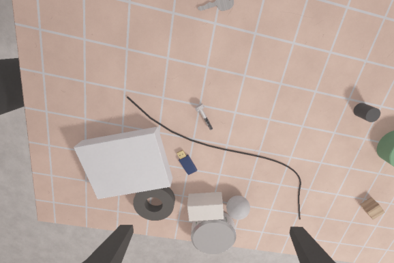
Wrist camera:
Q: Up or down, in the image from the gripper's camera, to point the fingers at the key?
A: Up, in the image.
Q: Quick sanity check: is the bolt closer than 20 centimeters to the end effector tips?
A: no
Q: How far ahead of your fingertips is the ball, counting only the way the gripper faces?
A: Still 25.2 centimeters.
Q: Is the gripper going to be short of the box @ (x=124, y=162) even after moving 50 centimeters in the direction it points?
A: no
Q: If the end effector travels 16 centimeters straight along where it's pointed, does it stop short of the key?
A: yes
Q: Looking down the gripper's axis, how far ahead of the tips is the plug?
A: 27.7 centimeters.
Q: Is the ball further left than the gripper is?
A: no
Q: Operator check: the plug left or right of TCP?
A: Left!
